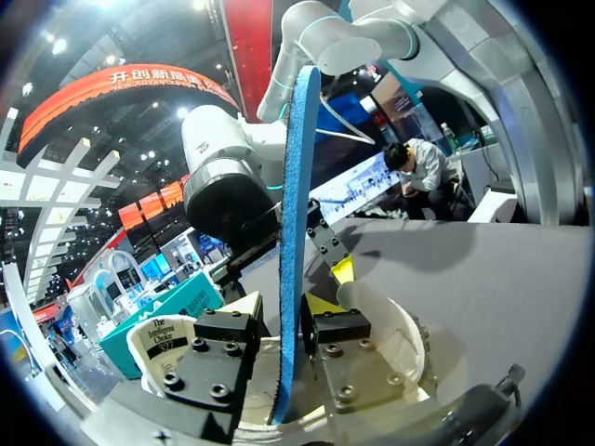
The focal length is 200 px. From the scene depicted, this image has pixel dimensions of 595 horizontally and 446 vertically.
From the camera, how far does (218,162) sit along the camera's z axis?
148mm

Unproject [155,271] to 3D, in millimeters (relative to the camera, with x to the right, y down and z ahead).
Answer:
(-4166, 1527, 4911)

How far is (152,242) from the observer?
17.858 ft

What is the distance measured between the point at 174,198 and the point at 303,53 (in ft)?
23.03

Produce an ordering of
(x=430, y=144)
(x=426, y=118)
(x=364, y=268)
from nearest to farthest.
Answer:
(x=364, y=268) → (x=430, y=144) → (x=426, y=118)

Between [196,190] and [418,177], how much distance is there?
1.54 metres

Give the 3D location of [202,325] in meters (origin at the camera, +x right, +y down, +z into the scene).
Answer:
(-0.037, 0.044, 0.069)

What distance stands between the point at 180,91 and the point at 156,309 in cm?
484.7

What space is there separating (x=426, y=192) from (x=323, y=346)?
158.6cm

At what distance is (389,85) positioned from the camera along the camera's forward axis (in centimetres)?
353.2

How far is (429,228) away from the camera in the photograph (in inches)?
13.22

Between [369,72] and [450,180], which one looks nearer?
[450,180]

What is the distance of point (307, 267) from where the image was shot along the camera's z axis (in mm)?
566

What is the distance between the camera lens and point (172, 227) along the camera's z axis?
5904 mm

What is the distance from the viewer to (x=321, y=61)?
27.3cm

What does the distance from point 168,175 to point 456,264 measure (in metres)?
7.34

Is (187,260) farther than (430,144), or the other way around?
(187,260)

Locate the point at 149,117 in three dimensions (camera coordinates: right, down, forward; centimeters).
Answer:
(-352.8, -261.7, 344.0)

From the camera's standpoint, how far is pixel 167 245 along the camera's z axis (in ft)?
18.45

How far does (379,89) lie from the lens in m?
3.87

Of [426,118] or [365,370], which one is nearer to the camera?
[365,370]

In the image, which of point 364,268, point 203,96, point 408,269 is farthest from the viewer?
point 203,96

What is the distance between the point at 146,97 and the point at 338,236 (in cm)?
481.4
